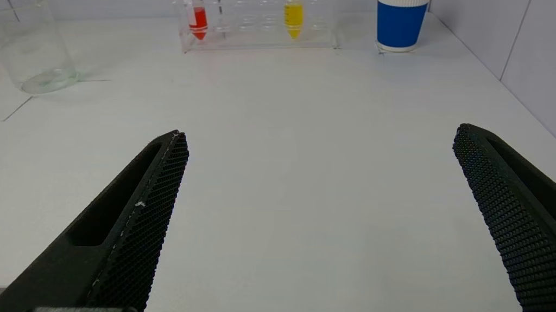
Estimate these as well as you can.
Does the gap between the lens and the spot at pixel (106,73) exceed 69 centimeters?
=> nope
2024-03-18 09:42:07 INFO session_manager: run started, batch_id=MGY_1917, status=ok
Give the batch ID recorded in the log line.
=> MGY_1917
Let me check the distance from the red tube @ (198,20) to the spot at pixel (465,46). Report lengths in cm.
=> approx. 40.5 centimeters
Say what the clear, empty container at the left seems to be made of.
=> Clear glass or plastic
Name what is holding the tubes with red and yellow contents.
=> A clear rack
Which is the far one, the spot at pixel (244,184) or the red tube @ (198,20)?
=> the red tube @ (198,20)
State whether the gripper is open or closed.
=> Open
